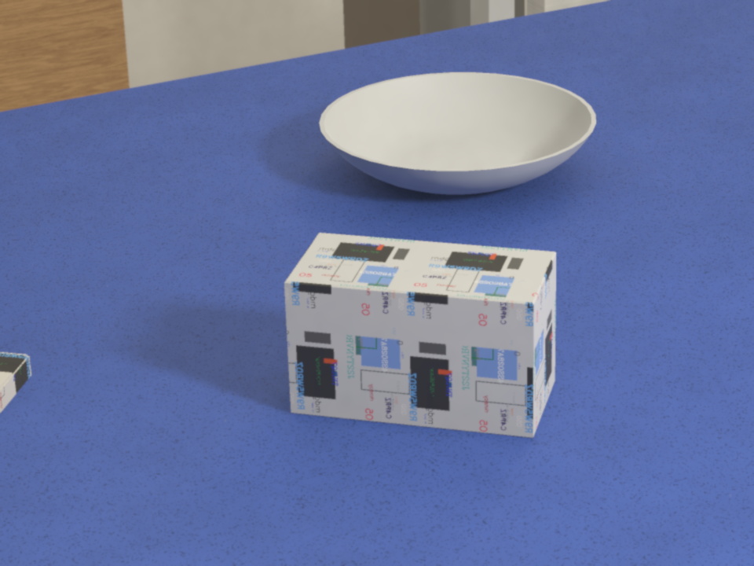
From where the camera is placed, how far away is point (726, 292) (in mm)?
1189

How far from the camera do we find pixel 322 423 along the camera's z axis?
106.1 centimetres

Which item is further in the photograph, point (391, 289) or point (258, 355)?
point (258, 355)

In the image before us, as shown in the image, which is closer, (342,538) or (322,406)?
(342,538)

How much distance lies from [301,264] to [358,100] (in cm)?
36.9

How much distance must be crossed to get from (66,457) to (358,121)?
1.428 feet

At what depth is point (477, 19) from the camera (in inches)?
103.30

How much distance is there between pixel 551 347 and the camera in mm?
1075

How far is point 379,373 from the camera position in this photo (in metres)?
1.047

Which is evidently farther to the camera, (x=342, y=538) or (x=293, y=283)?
(x=293, y=283)

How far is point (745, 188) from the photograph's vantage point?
1327 mm

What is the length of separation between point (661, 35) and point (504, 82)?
9.16 inches

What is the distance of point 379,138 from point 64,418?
0.400 m

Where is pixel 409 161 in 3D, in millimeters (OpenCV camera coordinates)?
(22, -81, 1374)

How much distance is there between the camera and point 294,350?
105.4cm

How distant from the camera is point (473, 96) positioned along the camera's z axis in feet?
4.690

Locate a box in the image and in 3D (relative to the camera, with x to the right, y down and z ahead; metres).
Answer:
[422, 333], at (0.023, 0.025, 1.031)

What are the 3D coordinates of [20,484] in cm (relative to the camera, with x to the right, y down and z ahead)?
(-17.7, 10.0, 101.4)
